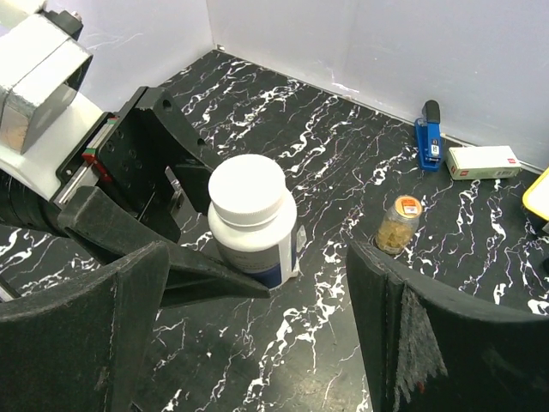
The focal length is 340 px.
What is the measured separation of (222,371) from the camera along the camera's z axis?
1.429 feet

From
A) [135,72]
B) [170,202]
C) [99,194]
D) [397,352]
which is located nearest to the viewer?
[397,352]

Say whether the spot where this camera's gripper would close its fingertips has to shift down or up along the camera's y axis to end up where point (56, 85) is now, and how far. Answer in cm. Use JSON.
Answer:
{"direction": "up", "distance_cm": 6.3}

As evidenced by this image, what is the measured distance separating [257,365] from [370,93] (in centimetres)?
62.2

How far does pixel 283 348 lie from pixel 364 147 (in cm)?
42.5

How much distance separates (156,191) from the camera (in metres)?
0.221

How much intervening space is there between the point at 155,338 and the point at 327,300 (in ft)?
0.806

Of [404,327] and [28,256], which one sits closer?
[404,327]

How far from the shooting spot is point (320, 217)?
579 millimetres

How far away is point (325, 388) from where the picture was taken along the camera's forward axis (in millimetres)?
423

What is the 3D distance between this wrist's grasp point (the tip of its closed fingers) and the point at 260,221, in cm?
2.2

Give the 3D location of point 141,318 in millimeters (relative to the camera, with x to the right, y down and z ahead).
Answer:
(-46, 38, 116)

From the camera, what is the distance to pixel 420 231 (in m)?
0.561

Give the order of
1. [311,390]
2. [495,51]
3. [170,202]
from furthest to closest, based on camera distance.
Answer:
[495,51] → [311,390] → [170,202]

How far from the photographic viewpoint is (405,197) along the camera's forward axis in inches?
18.99

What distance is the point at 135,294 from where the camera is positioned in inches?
4.40

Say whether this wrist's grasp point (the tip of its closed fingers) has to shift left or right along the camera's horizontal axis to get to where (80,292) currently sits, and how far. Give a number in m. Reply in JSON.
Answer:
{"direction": "left", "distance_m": 0.041}

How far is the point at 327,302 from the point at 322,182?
230 millimetres

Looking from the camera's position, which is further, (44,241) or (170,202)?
(44,241)

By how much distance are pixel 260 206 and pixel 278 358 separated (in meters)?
0.346

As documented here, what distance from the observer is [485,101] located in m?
0.646

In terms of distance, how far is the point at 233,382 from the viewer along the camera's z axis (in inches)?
16.82

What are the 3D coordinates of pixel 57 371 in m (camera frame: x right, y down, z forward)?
(-0.046, 0.034, 0.070)

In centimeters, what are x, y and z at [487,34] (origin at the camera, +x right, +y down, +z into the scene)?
(36.6, -30.0, 57.4)

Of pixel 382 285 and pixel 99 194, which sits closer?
pixel 382 285

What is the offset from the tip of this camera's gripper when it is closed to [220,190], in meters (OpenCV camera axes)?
(-0.019, -0.026, 0.019)

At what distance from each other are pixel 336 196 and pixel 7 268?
54.9cm
